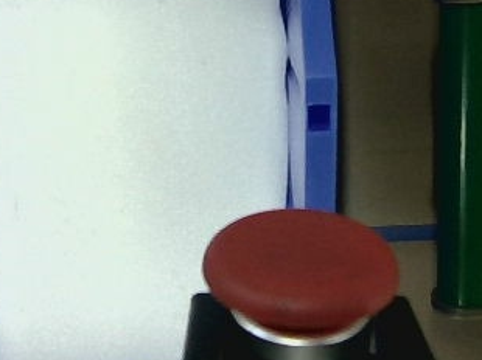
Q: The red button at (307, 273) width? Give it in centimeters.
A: approximately 3.7 cm
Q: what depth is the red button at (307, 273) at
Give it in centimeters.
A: approximately 13.6 cm
